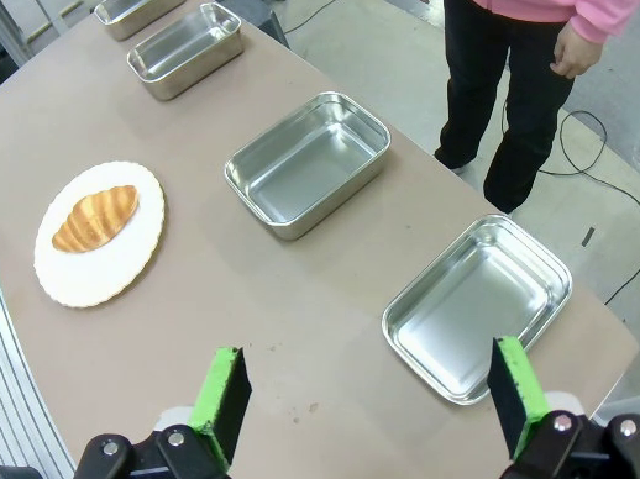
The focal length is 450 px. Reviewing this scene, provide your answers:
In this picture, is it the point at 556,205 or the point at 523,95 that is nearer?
the point at 523,95

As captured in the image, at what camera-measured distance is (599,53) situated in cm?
61.8

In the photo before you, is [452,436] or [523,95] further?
[523,95]

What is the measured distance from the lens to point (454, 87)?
120.0 cm

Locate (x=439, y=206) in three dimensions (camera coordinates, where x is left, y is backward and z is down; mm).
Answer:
(-143, -522, -39)

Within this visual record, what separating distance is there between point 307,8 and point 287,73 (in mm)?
1813

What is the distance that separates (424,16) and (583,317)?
6.624ft

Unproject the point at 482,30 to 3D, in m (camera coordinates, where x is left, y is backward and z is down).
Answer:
(-0.373, -0.907, -0.488)

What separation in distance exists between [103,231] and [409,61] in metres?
1.73

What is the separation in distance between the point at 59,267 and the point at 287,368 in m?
0.35

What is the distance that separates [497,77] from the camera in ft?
3.64

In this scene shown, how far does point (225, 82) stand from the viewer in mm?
668

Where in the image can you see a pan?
[480,308]

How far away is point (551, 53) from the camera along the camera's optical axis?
0.78 metres

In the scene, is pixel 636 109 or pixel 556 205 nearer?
pixel 556 205

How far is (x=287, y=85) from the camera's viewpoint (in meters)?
0.64

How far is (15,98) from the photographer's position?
0.77m

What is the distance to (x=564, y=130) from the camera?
1592mm
